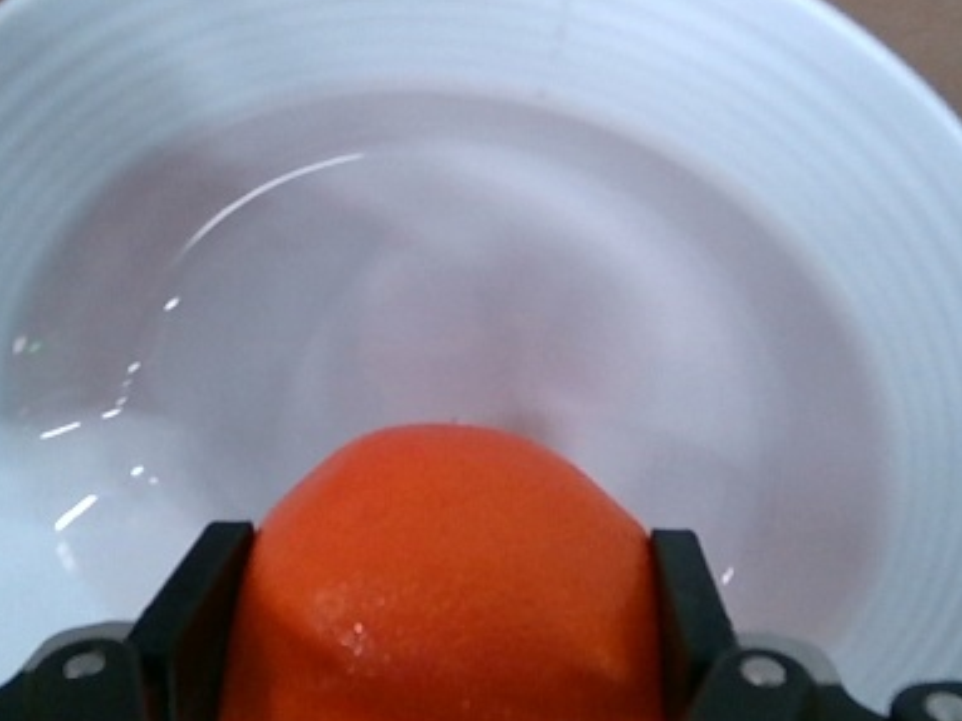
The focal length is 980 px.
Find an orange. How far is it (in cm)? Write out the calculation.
Pixel: (445, 664)
Opposite edges: (234, 626), (654, 626)
Size in pixels = 654 - 234 = 420 px
Real size ≈ 5.8 cm
Depth = focal length * real size / size in pixels = 980 * 5.8 / 420 = 13.5 cm
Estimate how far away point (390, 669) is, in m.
0.124
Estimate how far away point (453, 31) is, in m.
0.145
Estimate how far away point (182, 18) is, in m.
0.143
